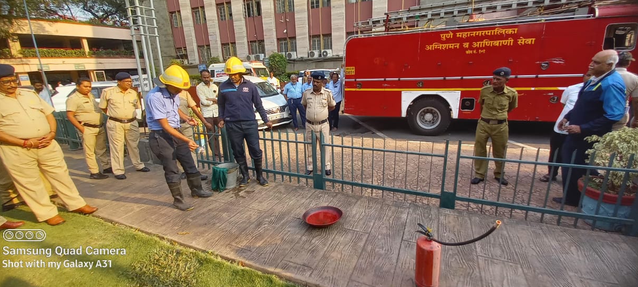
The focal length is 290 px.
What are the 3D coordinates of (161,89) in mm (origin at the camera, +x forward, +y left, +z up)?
(3385, 1871, 644)

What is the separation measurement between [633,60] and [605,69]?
0.26m

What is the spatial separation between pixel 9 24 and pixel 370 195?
11.1 meters

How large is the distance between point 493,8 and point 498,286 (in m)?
6.56

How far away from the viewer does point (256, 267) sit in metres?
2.59

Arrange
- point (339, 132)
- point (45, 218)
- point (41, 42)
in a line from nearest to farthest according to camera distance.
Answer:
point (45, 218) → point (339, 132) → point (41, 42)

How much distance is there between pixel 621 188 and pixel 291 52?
66.8 ft

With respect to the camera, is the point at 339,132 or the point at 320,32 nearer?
the point at 339,132

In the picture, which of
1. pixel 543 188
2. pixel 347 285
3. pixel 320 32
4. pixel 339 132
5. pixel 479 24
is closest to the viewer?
pixel 347 285

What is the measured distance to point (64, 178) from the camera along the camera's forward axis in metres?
3.50

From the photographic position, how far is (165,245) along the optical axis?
2970mm

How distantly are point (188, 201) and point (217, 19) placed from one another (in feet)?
77.3

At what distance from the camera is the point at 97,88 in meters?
11.1

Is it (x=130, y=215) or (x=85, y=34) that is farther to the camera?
(x=85, y=34)

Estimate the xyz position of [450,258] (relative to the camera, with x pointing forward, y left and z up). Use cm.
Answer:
(262, -119, -104)

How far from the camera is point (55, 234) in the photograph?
3.23 meters

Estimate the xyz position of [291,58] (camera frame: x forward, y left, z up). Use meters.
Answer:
(21.45, 2.04, 6.36)

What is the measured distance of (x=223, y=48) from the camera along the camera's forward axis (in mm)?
24193

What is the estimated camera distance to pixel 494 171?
437cm

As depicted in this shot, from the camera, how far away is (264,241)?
2936mm

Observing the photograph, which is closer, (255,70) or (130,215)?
(130,215)

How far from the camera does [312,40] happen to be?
21.1 meters

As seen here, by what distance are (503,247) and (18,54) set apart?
1193 inches
